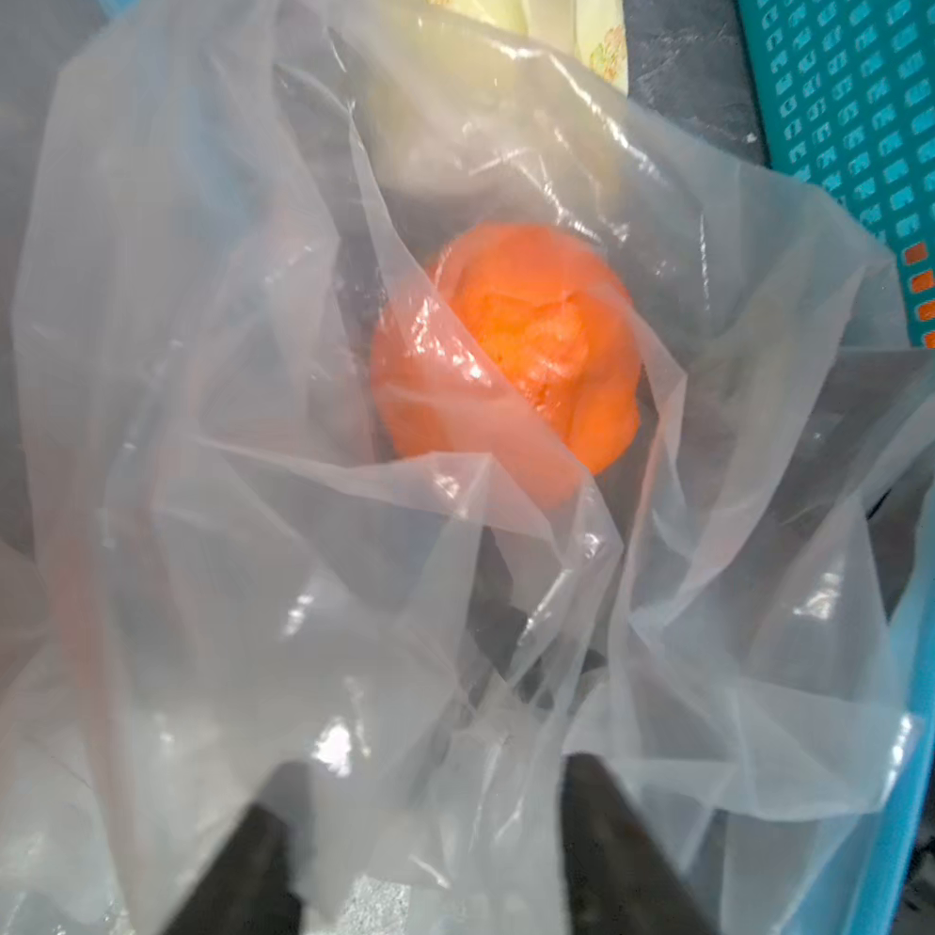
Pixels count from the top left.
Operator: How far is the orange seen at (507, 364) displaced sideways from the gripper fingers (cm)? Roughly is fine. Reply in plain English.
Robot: Centering the tool tip on the orange seen at (507, 364) calls for a sideways translation of 2 centimeters to the right.
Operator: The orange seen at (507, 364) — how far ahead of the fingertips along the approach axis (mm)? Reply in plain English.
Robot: The approach depth from the fingertips to the orange seen at (507, 364) is about 93 millimeters.
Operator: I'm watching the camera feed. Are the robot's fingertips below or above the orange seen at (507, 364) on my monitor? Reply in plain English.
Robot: In the shot, the robot's fingertips are below the orange seen at (507, 364).
